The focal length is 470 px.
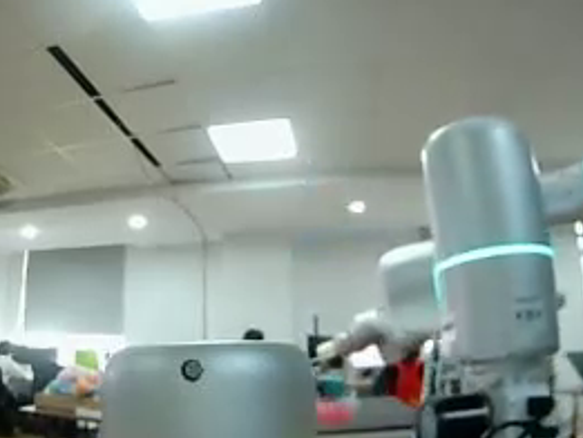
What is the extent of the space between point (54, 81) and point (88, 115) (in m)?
0.464

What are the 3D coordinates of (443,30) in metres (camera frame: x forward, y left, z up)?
(2.459, -0.891, 1.072)

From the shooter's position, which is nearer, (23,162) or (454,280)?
(454,280)

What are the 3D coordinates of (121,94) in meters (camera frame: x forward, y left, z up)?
(2.854, 1.077, 0.821)

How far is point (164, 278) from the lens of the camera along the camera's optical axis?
16.599ft

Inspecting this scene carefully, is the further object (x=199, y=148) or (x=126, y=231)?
(x=126, y=231)

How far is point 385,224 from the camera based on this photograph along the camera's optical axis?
5.406 metres

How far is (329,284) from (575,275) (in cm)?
303.0

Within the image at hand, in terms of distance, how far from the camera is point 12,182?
12.758 feet

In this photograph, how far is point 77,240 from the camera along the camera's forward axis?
5084 millimetres

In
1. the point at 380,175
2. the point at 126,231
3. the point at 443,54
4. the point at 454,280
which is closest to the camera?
the point at 454,280

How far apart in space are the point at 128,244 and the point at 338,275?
241.0cm

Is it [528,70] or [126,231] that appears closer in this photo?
[528,70]

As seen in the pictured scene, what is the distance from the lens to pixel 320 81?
9.628 feet

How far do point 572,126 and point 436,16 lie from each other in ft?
6.375

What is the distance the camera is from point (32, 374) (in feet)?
14.681

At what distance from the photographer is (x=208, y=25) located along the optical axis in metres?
2.335

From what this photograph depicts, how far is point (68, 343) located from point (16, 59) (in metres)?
3.530

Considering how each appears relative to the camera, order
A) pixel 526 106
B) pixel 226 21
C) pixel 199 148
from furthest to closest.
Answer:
pixel 199 148, pixel 526 106, pixel 226 21

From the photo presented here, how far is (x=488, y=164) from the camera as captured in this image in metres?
0.337

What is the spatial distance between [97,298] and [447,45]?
435.5 centimetres

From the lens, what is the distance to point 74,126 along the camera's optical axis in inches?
123.48

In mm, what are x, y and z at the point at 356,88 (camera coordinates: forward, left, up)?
(3033, -442, 861)
